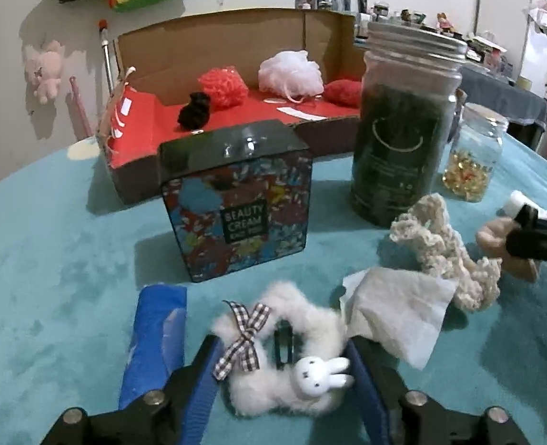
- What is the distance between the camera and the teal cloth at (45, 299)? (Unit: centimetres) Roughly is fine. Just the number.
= 14
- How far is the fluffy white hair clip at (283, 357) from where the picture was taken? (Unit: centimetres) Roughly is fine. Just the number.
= 11
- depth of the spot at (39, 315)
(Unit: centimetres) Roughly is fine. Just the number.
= 13
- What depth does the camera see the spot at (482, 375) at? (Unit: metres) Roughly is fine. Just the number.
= 0.10
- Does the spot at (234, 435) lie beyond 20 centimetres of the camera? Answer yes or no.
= no
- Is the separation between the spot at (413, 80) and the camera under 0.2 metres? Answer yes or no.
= yes
